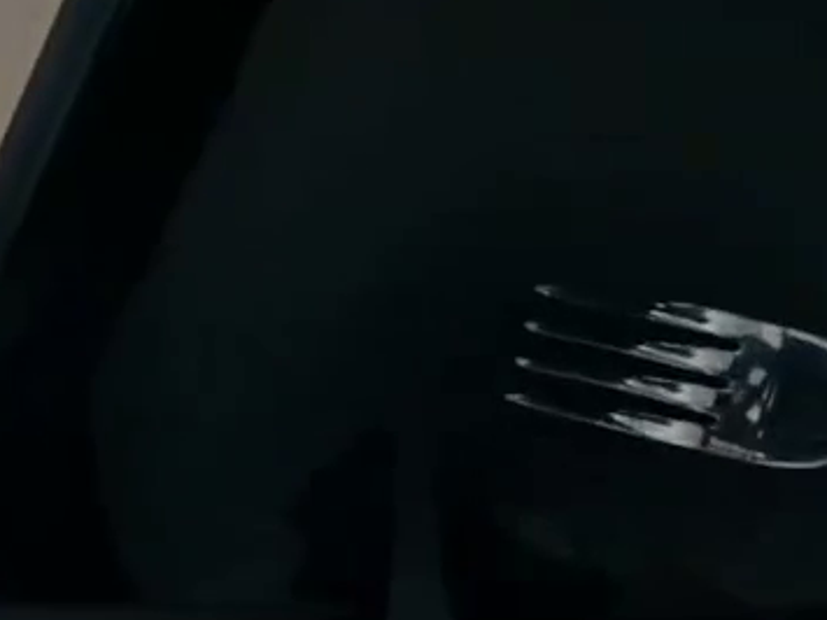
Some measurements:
Input: the move, not forward, that aims the claw at the fork? Round it.
Output: Right: 0.06 m and up: 0.00 m.
Input: For this image, determine the depth of the fork. Round it.
Output: About 0.12 m.
